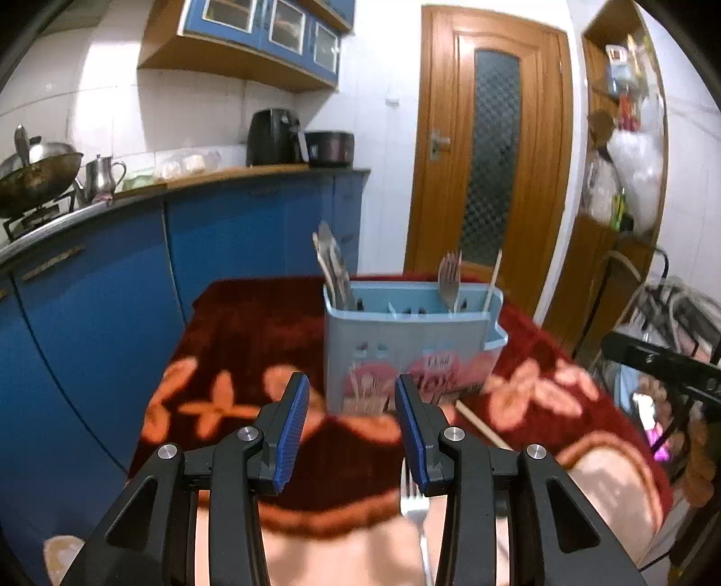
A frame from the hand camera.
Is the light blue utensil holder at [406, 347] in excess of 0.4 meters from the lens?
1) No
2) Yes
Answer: 1
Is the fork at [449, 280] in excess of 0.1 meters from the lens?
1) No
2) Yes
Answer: 2
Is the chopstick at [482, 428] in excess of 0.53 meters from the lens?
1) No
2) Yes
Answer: 1
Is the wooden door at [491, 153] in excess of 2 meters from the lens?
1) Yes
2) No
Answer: 2
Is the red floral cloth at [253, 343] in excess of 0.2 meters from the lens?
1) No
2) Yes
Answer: 2
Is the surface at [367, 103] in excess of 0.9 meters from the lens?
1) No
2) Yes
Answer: 2
